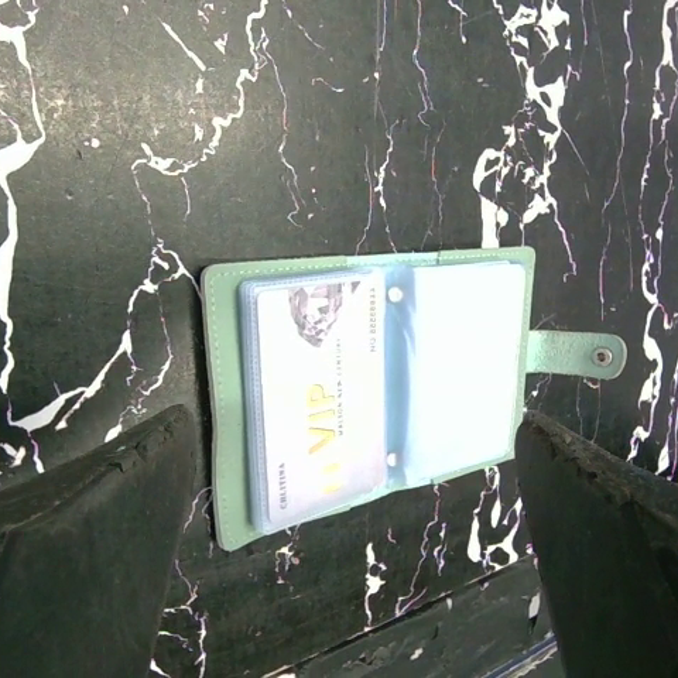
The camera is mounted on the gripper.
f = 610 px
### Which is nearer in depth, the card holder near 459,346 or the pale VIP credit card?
pale VIP credit card

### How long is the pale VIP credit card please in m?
0.090

